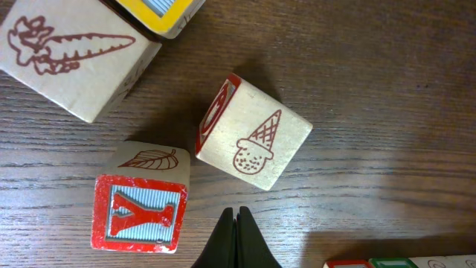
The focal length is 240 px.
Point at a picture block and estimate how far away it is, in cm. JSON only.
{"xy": [251, 134], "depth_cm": 8.0}
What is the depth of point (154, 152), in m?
0.10
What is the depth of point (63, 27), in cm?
6.2
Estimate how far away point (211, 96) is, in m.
0.10
